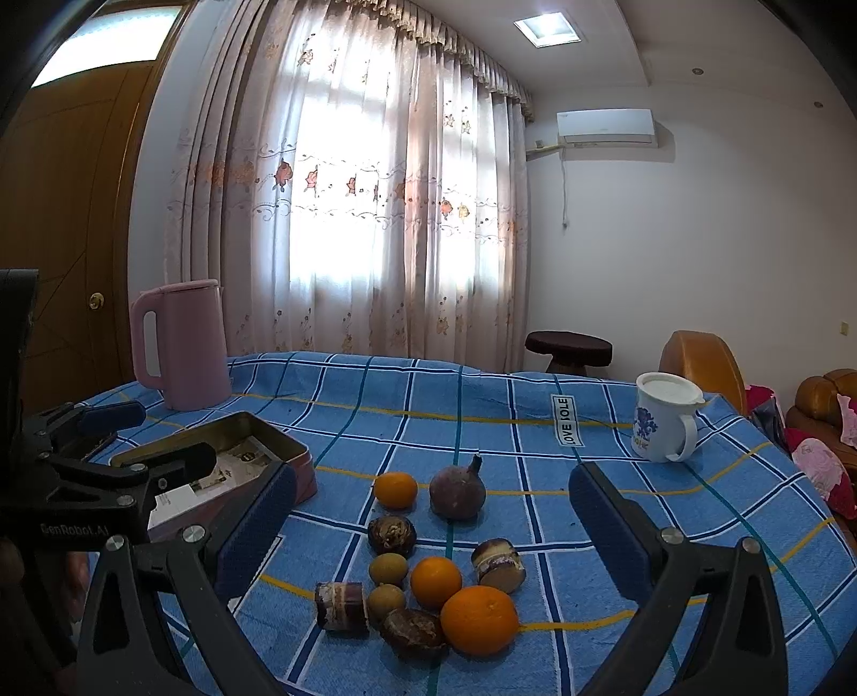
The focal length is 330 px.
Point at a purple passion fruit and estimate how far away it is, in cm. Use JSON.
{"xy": [457, 492], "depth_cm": 26.1}
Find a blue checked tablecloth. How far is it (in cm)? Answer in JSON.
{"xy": [558, 517], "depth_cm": 26.3}
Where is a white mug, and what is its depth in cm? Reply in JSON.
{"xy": [664, 417], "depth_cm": 32.4}
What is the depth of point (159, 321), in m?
0.40
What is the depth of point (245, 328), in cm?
105.5
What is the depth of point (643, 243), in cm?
190.5
